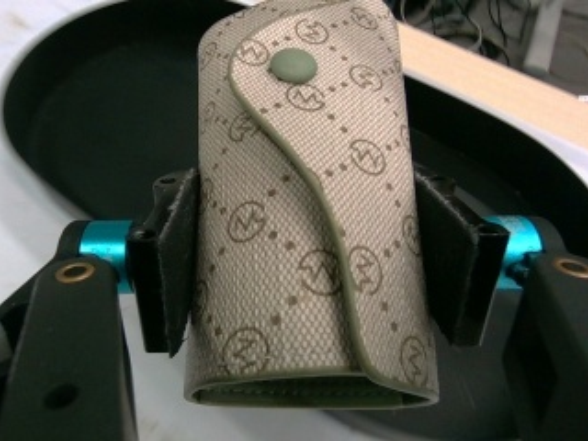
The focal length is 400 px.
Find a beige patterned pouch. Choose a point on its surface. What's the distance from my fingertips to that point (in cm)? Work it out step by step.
Where the fingertips would meet: pixel (299, 243), depth ≈ 11.2 cm
Beige patterned pouch: pixel (313, 335), depth ≈ 7.9 cm
Forward = object depth - fingertip depth = 7.9 - 11.2 = -3.3 cm
Right of the fingertips ≈ 0.0 cm
Down from the fingertips ≈ 1.6 cm
Total distance = √(forward² + right² + down²) = √((-3.3)² + 0.0² + 1.6²) = 3.7 cm
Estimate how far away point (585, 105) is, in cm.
25.2
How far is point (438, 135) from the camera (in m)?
0.211
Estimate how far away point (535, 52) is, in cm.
124.0
